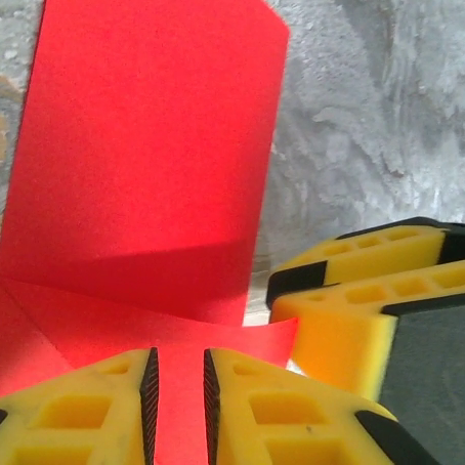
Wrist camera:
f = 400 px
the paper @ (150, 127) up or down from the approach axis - up
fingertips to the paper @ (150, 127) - 7 cm
